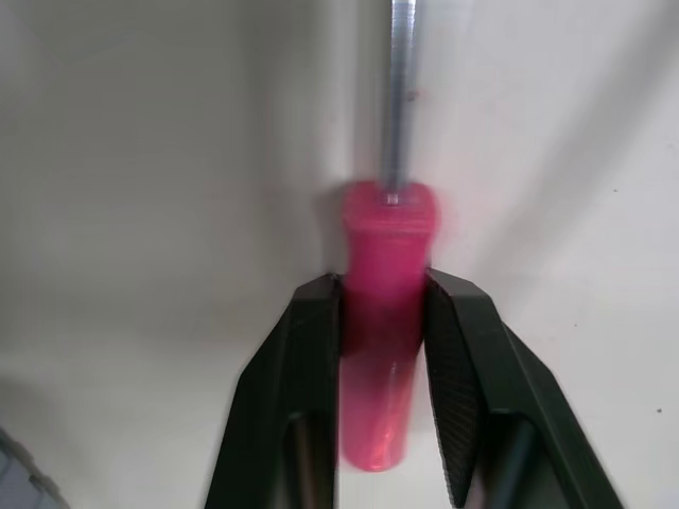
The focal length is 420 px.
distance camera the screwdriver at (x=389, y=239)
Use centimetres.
8.1 centimetres
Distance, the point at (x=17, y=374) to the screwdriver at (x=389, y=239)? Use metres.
0.114 metres
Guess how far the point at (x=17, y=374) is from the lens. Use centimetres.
11.8 centimetres
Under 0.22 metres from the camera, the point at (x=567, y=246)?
yes
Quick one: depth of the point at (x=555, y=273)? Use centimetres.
9.7 centimetres
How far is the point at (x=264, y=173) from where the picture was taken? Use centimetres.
8.4 centimetres
